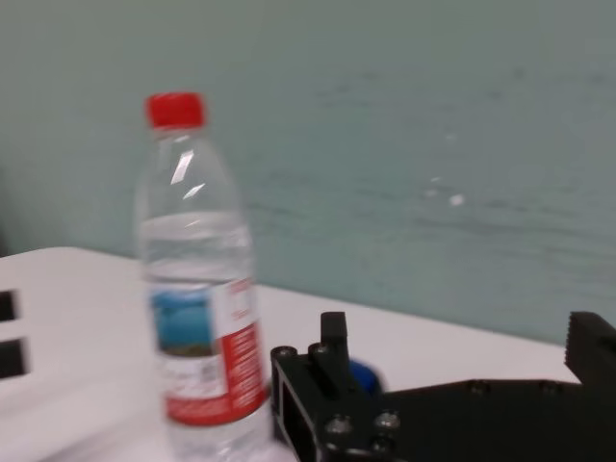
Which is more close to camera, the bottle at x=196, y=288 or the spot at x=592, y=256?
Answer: The bottle at x=196, y=288.
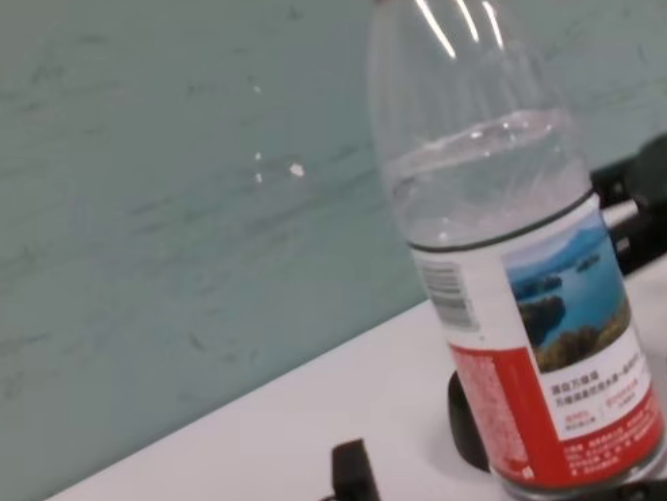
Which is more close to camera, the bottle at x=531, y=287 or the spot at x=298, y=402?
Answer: The bottle at x=531, y=287.
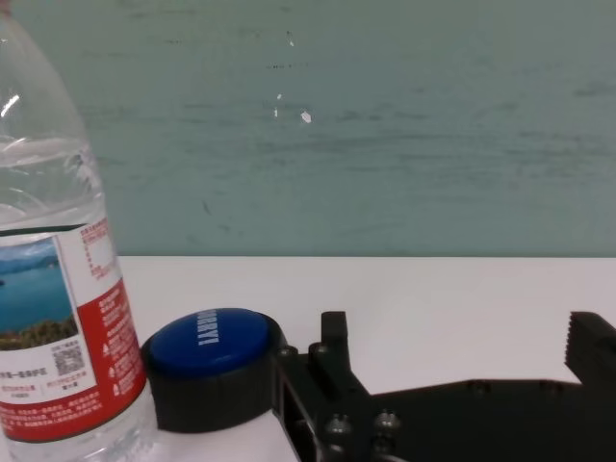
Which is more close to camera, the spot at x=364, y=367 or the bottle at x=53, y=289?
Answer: The bottle at x=53, y=289.
